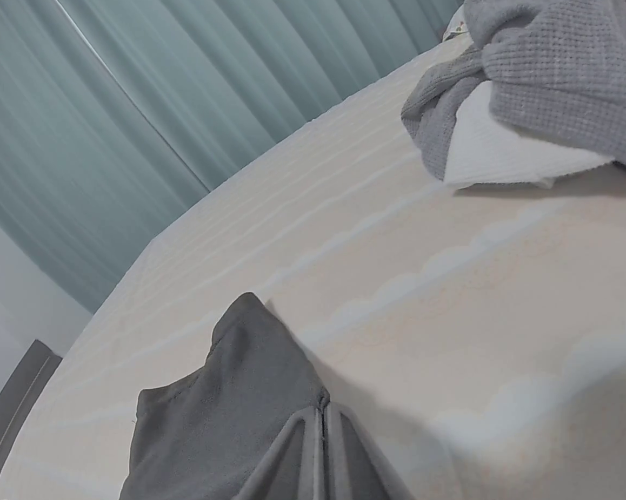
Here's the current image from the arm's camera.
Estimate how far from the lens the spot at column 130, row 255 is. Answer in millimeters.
Roughly 1667 mm from the viewpoint.

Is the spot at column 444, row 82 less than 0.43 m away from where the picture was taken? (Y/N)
Y.

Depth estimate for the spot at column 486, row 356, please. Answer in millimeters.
It's about 90 mm away.

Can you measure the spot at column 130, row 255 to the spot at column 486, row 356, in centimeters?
Roughly 203.0 cm.

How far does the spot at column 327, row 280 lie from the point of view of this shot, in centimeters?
It's roughly 18.4 cm from the lens.

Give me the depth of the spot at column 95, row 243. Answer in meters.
It's about 1.618 m away.

